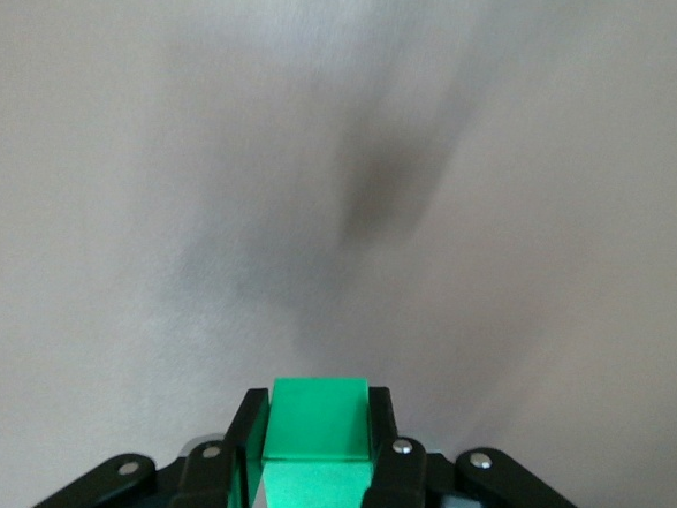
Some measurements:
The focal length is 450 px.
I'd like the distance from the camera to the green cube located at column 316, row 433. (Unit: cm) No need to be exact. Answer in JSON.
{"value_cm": 15}

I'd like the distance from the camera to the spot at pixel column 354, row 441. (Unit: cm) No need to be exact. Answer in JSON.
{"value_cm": 14}

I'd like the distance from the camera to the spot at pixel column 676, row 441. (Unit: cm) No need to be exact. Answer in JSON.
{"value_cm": 33}

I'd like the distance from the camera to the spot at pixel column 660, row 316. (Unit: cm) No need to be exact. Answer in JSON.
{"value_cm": 28}

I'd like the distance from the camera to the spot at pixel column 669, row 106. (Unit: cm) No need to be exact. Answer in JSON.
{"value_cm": 22}

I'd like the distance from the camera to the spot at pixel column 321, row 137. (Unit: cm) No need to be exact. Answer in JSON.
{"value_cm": 22}

